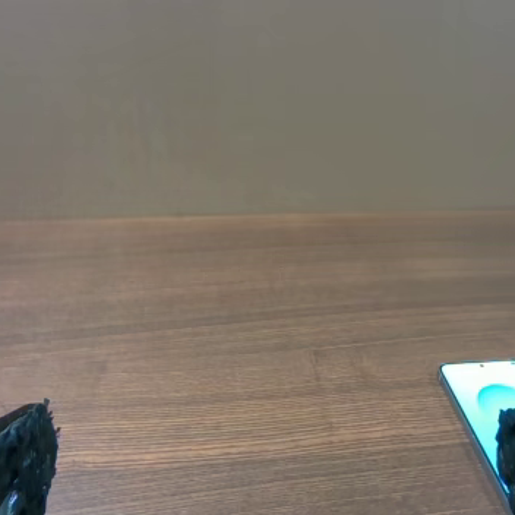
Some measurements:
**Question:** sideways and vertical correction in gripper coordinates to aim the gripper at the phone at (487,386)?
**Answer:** 14.7 cm to the right, then 15.9 cm down

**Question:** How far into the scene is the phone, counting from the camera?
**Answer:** Around 34.4 cm

